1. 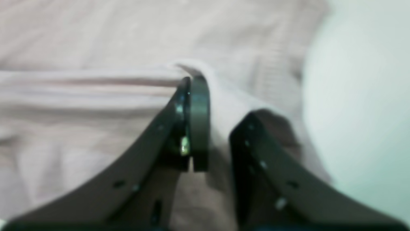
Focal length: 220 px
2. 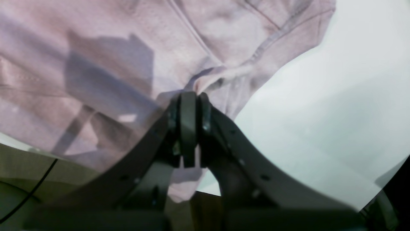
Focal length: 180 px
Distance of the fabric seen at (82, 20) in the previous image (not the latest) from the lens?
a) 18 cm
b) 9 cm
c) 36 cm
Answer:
a)
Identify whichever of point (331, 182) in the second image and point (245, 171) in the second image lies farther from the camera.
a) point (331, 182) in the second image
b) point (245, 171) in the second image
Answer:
a)
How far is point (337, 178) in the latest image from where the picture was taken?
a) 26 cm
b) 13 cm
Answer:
a)
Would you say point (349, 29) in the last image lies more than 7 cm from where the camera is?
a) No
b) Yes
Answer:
b)
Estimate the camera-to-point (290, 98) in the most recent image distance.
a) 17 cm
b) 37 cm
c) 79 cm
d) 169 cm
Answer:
a)
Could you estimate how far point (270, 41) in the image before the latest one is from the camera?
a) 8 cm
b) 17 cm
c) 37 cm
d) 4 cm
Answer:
b)
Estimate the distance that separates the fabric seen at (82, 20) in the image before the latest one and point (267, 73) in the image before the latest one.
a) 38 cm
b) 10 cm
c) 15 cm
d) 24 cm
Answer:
c)
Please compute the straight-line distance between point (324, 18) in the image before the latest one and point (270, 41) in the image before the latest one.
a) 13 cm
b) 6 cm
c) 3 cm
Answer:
b)
